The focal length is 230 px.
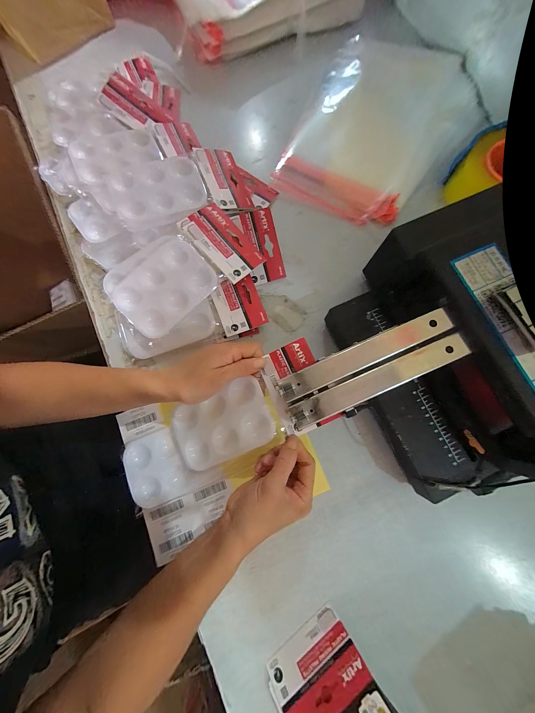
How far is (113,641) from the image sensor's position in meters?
0.22

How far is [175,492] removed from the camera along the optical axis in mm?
294

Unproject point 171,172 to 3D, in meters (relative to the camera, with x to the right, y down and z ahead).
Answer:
(-0.138, -0.266, 0.331)

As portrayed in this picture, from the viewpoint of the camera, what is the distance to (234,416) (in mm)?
268

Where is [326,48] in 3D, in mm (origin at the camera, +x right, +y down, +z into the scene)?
(112, -582, 434)

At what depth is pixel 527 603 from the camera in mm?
282

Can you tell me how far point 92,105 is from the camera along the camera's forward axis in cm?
37.5

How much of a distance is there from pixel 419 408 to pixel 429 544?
177 mm

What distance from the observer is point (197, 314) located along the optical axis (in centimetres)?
31.8

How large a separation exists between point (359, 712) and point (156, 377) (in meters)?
0.40

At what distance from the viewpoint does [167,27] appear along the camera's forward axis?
50.4cm

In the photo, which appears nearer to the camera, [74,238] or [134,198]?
[134,198]

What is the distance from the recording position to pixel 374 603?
27.9 cm

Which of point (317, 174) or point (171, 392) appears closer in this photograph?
point (171, 392)

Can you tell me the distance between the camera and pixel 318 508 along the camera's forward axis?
0.30 m

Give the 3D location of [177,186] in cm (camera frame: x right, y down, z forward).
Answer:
(-13.0, -24.4, 33.1)

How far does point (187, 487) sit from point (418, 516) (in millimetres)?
303

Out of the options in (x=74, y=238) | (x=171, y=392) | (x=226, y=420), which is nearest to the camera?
(x=171, y=392)

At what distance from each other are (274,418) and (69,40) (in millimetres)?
778

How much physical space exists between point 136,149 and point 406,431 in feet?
1.84

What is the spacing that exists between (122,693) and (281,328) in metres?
0.39

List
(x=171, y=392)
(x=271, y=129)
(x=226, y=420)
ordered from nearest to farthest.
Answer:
(x=171, y=392) → (x=226, y=420) → (x=271, y=129)

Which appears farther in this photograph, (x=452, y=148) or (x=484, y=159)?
(x=452, y=148)
